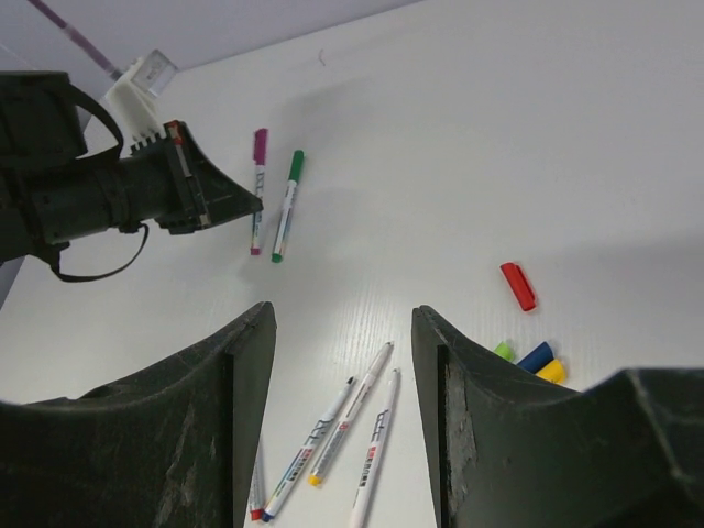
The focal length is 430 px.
Looking at this photo, what's the depth of pixel [265, 497]? Report lengths in millimeters.
=> Pixel [265, 497] sits about 361 millimetres away.
Looking at this photo, what's the depth of pixel [29, 76]? Report lengths in millimeters.
=> Pixel [29, 76] sits about 285 millimetres away.
Looking at this photo, what's the depth of pixel [175, 503]? Report lengths in millimeters.
=> Pixel [175, 503] sits about 75 millimetres away.
Looking at this photo, what's the depth of pixel [295, 387]? Report lengths in millimeters.
=> Pixel [295, 387] sits about 392 millimetres away.
Looking at this photo, what's the depth of pixel [265, 92]? Report lengths in millimeters.
=> Pixel [265, 92] sits about 595 millimetres away.
Looking at this photo, what's the depth of pixel [580, 388]? Report lengths in millimeters.
=> Pixel [580, 388] sits about 305 millimetres away.
